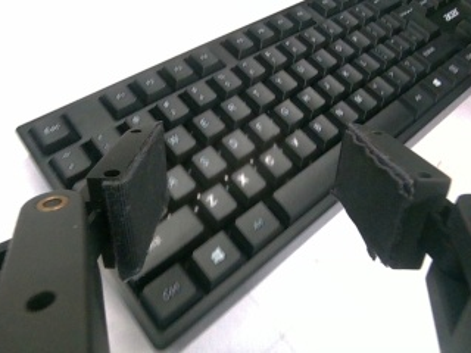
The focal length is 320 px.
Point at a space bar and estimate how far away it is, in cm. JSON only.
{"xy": [305, 189], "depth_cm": 15.9}
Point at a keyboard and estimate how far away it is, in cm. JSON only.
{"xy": [373, 62], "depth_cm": 21.0}
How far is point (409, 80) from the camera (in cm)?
20.8
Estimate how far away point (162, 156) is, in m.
0.107
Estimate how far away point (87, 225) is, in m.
0.070
